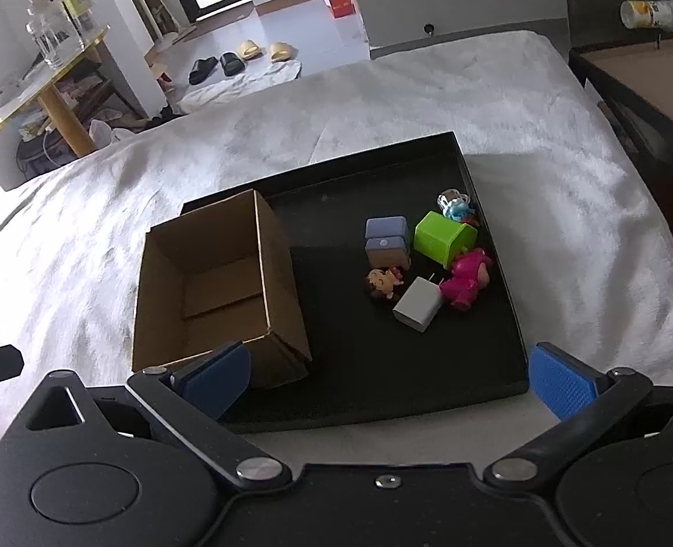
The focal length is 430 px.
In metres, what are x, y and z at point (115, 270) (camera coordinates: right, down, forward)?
(-0.382, 0.000, 0.679)

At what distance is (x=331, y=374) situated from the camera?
443 mm

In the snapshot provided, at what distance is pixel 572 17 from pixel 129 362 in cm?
103.1

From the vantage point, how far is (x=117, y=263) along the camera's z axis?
2.259 ft

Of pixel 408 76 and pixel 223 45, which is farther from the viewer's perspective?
pixel 223 45

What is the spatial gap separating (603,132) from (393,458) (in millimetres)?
502

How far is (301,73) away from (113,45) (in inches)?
37.37

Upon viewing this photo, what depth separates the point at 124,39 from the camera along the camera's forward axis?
1742mm

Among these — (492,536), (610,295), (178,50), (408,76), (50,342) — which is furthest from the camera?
(178,50)

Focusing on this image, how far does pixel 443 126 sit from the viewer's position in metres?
0.624

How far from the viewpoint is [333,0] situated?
2112 mm

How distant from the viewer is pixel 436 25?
1.591 meters

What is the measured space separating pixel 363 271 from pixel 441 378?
16.3cm

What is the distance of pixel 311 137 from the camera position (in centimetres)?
72.1

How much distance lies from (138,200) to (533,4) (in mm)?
1701

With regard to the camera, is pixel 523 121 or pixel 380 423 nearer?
pixel 380 423

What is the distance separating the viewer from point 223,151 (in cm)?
78.5

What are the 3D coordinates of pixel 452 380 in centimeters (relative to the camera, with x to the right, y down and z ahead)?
(10.9, 10.4, 39.7)

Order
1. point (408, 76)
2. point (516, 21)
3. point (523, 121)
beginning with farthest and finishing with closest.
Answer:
point (516, 21) → point (408, 76) → point (523, 121)

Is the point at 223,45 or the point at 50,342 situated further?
the point at 223,45

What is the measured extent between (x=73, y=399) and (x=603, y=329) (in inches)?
16.65

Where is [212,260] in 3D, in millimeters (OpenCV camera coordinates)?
(-163, -15, 555)

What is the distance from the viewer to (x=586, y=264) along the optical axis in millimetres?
401
